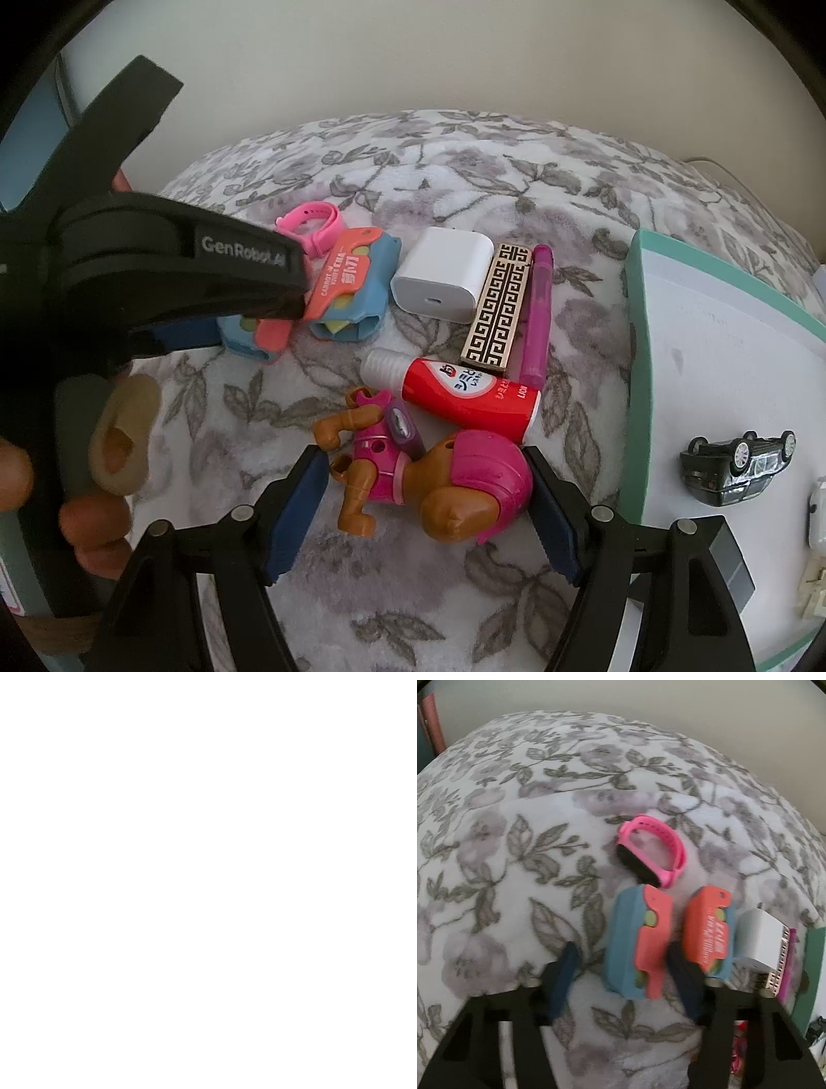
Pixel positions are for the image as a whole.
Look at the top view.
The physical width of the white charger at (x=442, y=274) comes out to 0.04 m.
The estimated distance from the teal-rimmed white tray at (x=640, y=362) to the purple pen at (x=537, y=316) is 0.05 m.
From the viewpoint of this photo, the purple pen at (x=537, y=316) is 0.14 m away.
